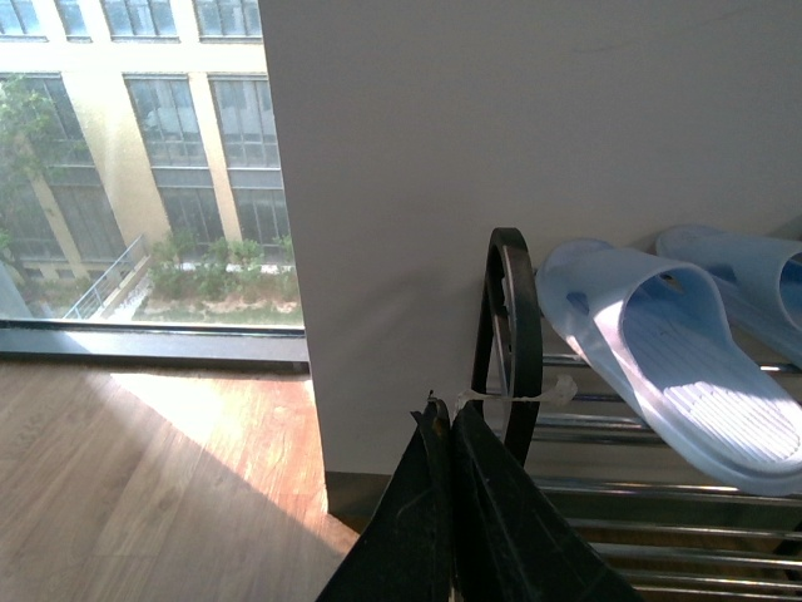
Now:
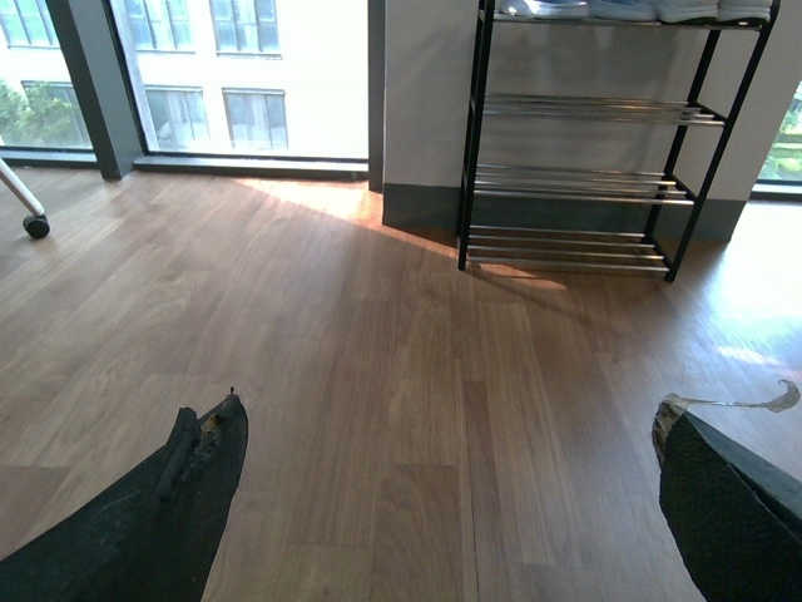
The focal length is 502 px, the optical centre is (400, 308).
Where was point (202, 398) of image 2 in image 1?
hidden
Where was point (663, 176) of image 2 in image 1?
hidden
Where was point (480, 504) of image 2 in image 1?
hidden
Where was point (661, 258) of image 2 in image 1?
hidden
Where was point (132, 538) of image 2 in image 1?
on the gripper
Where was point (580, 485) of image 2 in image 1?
hidden
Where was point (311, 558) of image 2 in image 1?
out of view
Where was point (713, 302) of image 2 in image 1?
hidden
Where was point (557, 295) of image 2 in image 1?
hidden
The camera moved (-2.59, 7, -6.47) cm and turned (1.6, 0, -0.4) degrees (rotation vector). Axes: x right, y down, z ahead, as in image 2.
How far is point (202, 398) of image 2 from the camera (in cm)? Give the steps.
Same point in image 1: hidden, so can't triangulate
Estimated depth ≈ 79.0 cm
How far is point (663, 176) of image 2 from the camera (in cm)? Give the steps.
Same point in image 1: hidden, so can't triangulate
Estimated depth ≈ 120.5 cm
